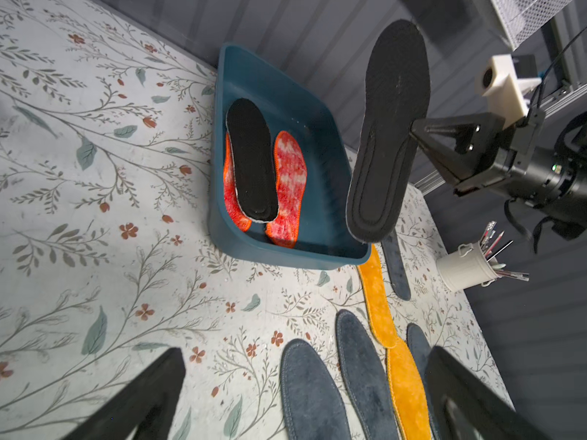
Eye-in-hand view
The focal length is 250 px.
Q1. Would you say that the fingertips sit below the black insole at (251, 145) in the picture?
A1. Yes.

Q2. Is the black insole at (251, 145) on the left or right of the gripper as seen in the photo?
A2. Going by the photo, left.

